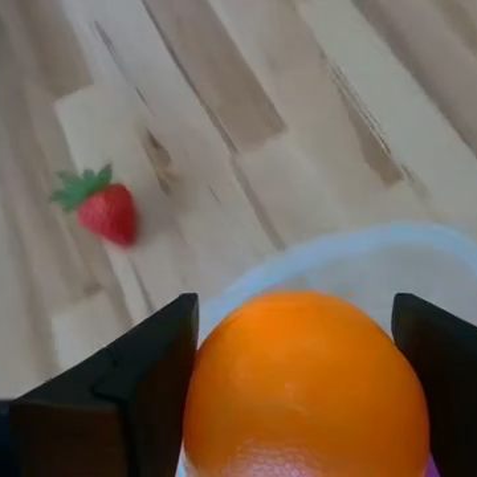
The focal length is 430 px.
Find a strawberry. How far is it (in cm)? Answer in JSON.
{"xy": [109, 192], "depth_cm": 25.0}
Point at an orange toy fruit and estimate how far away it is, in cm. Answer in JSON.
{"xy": [306, 399], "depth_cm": 7.6}
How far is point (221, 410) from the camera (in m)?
0.079
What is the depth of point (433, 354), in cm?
8.5
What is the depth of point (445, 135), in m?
0.268
